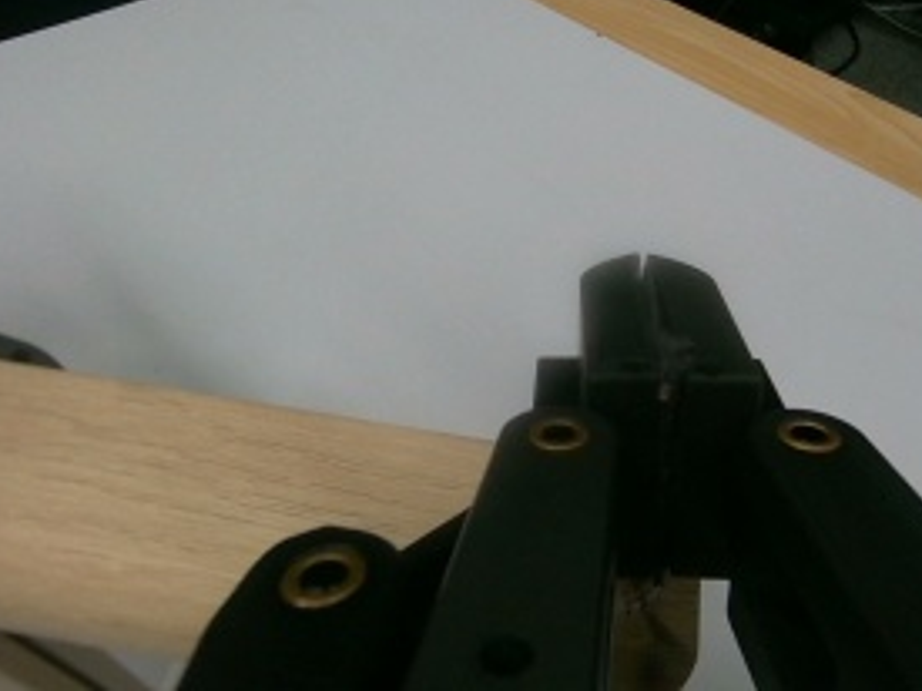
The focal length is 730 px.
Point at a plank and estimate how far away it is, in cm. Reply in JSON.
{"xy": [112, 474], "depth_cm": 9.6}
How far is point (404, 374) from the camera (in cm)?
24.8
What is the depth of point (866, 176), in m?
0.334
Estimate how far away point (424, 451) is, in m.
0.087
